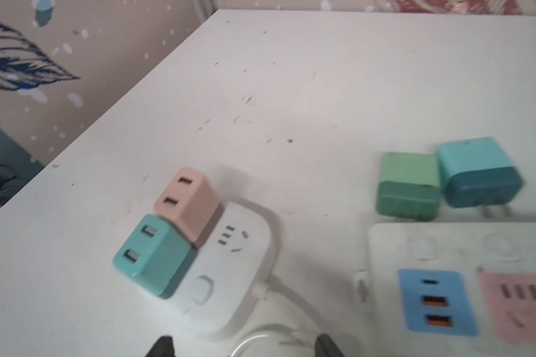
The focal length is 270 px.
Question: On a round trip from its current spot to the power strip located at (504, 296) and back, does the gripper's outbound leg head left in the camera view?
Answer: no

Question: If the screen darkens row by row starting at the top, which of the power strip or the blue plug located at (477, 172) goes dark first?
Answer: the blue plug

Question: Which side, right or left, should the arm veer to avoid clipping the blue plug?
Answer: left

